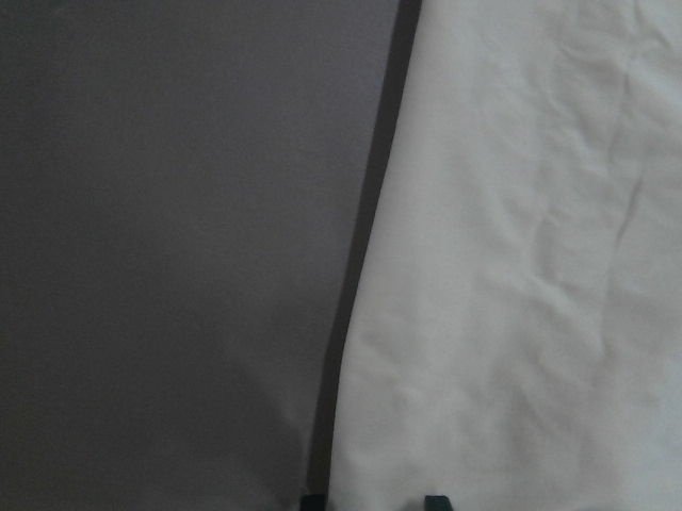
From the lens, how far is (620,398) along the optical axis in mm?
180

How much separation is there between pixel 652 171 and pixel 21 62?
217 millimetres

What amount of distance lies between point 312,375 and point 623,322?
0.383 feet

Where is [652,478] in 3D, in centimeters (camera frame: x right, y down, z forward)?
(11.6, 8.2, 18.3)

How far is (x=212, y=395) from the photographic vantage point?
15.3cm

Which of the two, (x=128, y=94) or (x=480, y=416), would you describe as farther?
(x=480, y=416)

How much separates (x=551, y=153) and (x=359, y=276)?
84 millimetres

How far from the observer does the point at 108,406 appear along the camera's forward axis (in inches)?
5.70

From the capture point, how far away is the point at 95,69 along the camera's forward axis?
146 millimetres

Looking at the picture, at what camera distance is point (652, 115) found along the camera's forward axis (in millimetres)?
189

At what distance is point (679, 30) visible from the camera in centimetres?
19.2

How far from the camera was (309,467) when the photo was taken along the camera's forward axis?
0.524 ft

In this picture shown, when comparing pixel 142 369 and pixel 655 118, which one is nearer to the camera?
pixel 142 369

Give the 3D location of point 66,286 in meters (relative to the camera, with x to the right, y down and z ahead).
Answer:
(-0.079, 0.008, 0.143)

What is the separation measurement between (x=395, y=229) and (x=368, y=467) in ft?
0.252

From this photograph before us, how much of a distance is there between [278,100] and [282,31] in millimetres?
23

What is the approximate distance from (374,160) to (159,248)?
0.075 metres

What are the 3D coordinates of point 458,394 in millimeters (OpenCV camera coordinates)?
(40, 46, 168)

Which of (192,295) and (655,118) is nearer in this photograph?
(192,295)

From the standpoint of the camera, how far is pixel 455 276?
0.554 ft

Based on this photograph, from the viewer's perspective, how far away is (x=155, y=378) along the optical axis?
0.148 m
